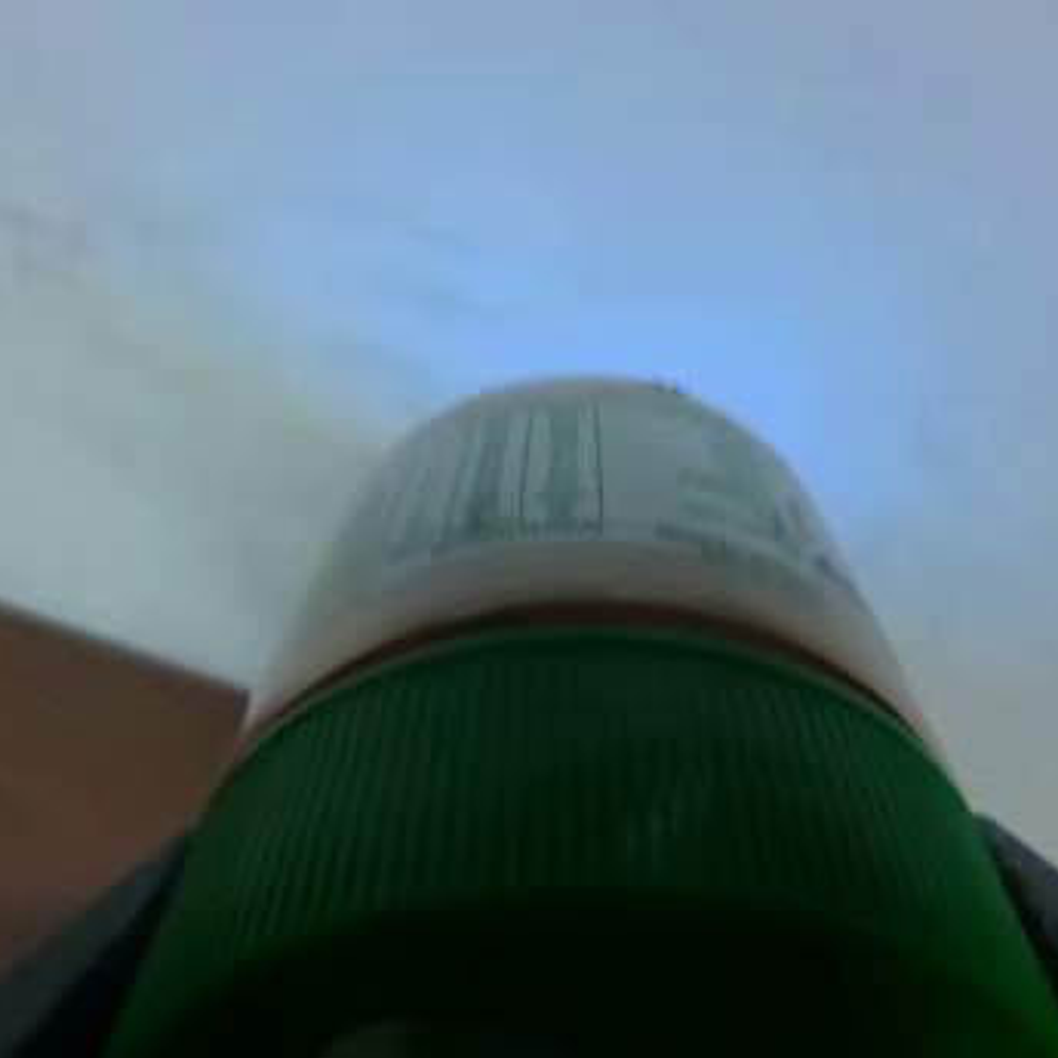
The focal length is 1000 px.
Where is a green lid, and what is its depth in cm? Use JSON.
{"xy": [588, 831], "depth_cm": 5.7}
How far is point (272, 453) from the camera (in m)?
0.287
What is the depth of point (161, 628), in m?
0.337
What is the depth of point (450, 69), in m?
0.216
